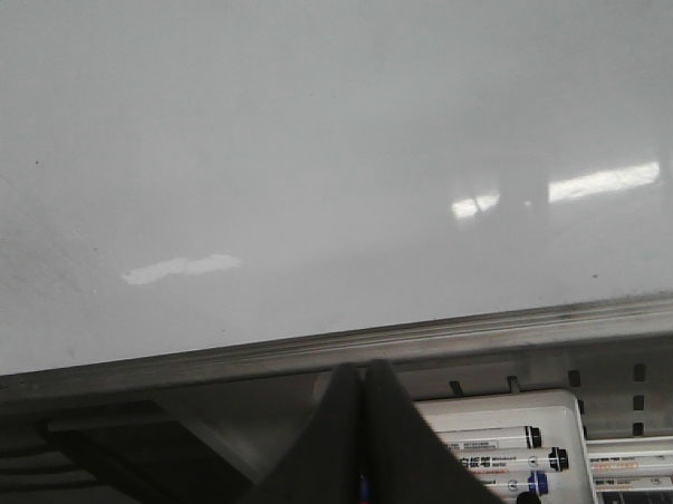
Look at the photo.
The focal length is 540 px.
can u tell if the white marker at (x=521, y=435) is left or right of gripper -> The white marker at (x=521, y=435)? right.
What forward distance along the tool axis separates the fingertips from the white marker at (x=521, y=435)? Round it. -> About 21 centimeters along the axis.
